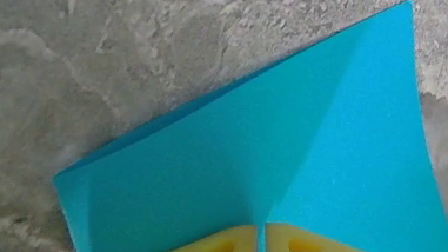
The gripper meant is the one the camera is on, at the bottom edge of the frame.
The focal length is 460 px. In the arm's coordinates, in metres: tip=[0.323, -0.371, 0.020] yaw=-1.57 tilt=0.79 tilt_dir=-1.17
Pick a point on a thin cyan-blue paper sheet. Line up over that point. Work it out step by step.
Thin cyan-blue paper sheet: pixel (312, 144)
Spot straight below the gripper: (248, 243)
Error right in the image ≈ 0.018 m
Error up in the image ≈ 0.018 m
Image right, in the arm's axes = (cos(yaw), sin(yaw)) = (cos(-1.57), sin(-1.57)) = (0.001, -1.000)
Image up, in the arm's axes = (-sin(yaw), cos(yaw)) = (1.000, 0.001)
Move = error right * image right + error up * image up = 0.018 * (0.001, -1.000) + 0.018 * (1.000, 0.001) = (0.018, -0.018) m
Target = tip + move = (0.323, -0.371) + (0.018, -0.018) = (0.341, -0.389) m
Distance to move = sqrt(0.018^2 + (-0.018)^2) = 0.025 m
Lined up to begin with (within 0.02 m)? 0.025 >= 0.02, so no
